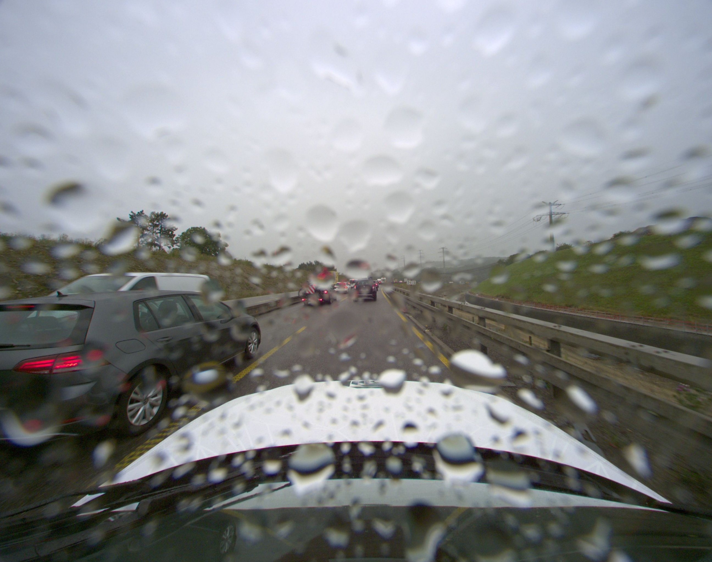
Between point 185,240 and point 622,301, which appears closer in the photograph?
point 622,301

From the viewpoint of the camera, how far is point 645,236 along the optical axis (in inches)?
2946

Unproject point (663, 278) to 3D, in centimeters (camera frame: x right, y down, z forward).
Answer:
(5725, -12, 5036)

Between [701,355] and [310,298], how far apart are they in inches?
1993

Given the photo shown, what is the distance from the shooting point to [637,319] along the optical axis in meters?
46.1

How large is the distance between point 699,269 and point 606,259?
35.9m

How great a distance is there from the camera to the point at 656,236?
7041 centimetres

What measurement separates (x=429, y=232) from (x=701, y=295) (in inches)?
2149

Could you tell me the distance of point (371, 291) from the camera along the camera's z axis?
62.9ft

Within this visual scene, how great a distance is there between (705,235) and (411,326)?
86.9 m

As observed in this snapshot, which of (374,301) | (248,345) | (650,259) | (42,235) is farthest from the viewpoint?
(650,259)

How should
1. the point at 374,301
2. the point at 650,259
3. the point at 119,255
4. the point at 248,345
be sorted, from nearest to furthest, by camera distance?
the point at 248,345 → the point at 374,301 → the point at 119,255 → the point at 650,259

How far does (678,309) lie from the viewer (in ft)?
136

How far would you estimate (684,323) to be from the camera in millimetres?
36347

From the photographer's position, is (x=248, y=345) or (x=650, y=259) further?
(x=650, y=259)

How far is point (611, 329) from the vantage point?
48.1 meters

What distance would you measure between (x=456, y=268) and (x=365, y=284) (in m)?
6.49

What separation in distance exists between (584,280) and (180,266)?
92.3 meters

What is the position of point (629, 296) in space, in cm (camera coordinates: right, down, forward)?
(5290, 337, 5255)

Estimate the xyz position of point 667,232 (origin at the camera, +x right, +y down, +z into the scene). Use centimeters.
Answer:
(7902, -1202, 6863)

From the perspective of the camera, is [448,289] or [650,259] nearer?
[448,289]

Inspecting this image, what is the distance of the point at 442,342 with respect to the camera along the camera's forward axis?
6.06 m

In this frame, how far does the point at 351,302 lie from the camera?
61.1 feet
